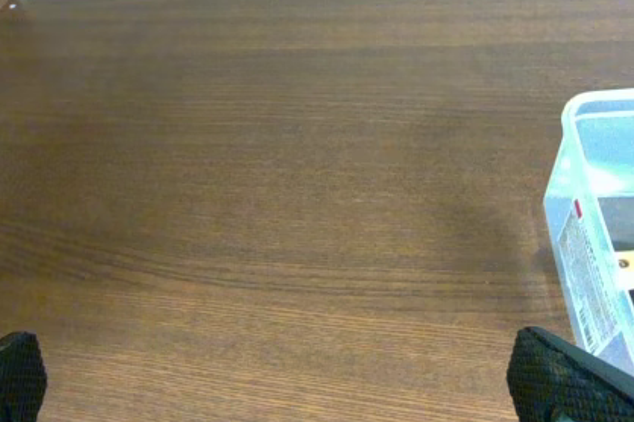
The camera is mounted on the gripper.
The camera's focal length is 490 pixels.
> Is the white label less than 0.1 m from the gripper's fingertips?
no
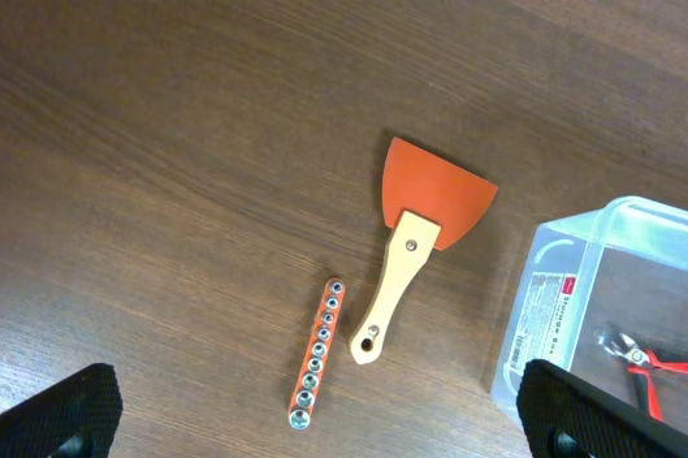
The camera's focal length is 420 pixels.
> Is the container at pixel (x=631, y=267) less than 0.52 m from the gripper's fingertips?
yes
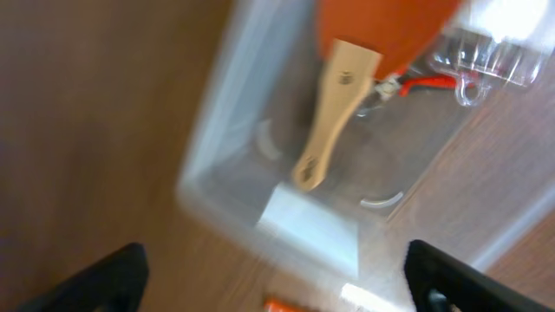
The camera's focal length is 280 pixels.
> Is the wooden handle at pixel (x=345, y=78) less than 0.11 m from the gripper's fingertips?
no
